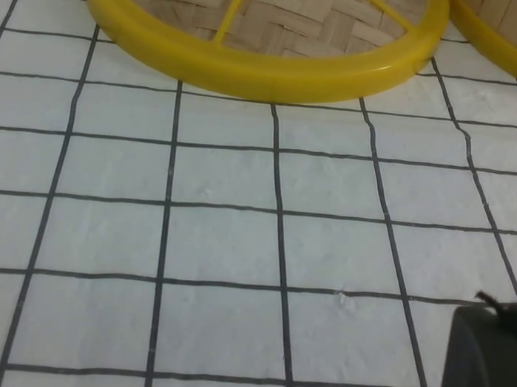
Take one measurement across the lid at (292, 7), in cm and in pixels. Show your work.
Actual span ≈ 20.8 cm
Edges: (90, 7), (447, 7)
Span in pixels = 447 − 90 = 357 px
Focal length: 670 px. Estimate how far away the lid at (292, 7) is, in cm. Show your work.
Distance from the camera = focal length × actual span ÷ span in pixels = 670 × 20.8 ÷ 357 = 39.0 cm
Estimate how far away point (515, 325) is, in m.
0.106
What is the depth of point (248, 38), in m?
0.342
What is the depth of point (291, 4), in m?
0.357
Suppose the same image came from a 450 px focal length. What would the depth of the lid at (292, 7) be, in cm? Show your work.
Distance from the camera = focal length × actual span ÷ span in pixels = 450 × 20.8 ÷ 357 = 26.2 cm
